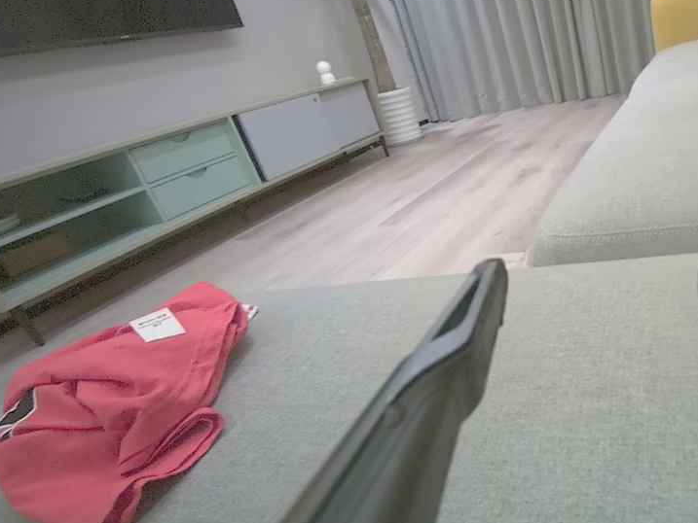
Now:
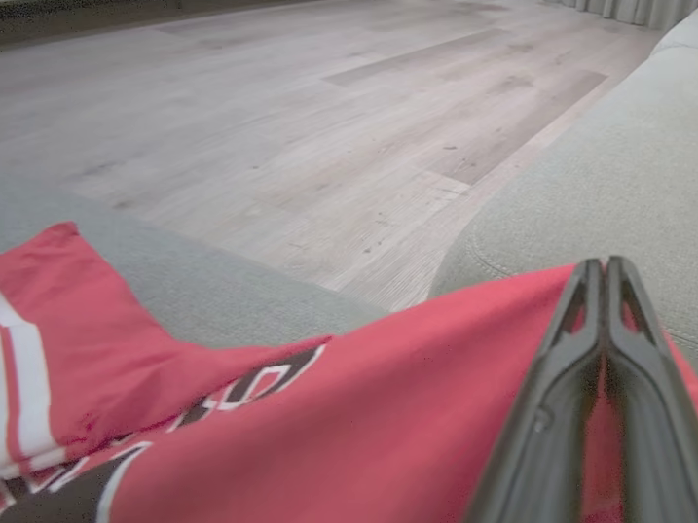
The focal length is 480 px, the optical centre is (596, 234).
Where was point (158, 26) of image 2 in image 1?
[237, 237]
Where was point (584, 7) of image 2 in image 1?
[562, 98]
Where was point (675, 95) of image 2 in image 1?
[651, 109]
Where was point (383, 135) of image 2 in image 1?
[441, 244]
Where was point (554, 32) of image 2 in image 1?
[544, 126]
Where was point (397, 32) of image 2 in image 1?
[420, 173]
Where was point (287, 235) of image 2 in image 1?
hidden
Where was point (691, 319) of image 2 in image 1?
out of view
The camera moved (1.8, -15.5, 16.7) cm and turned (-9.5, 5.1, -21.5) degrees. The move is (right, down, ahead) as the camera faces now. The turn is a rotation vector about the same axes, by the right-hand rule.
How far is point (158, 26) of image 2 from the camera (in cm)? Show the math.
In image 1: (237, 237)
Lens distortion: too large to triangulate
Estimated depth: about 166.2 cm
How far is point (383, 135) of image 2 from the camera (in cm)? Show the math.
In image 1: (441, 244)
Lens distortion: small
With the camera's turn undone = (441, 244) rotated by (9.5, -5.1, 21.5) degrees = (412, 95)
Shift in y = 95 - 135 = -40 px
Pixels from centre = 95 - 234 = -139 px
Depth = (focal length * move down - pixels from centre * move ahead) / shift = (480 * (-15.5) - (-139) * 16.7) / (-40) = (-7440 - (-2321.3)) / (-40) = -5118.7 / (-40) = 128.0 cm
